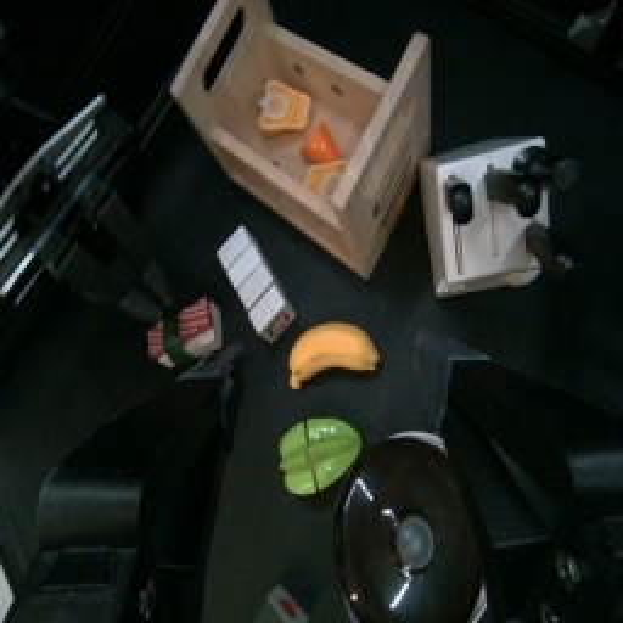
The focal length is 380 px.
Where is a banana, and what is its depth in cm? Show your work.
Location: (339, 356)
Opposite edges: (287, 362), (370, 341)
Span in pixels = sqrt((370 - 287)^2 + (362 - 341)^2) = 86 px
Actual span ≈ 8.5 cm
Depth = focal length * actual span / span in pixels = 380 * 8.5 / 86 = 37.6 cm
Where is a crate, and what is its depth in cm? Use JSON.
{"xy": [305, 127], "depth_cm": 45.0}
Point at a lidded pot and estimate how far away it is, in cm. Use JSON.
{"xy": [402, 529], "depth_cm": 27.6}
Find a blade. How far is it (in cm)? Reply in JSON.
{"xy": [461, 203], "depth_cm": 21.9}
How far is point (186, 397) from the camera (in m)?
0.101
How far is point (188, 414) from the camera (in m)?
0.093
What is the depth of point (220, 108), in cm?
41.4
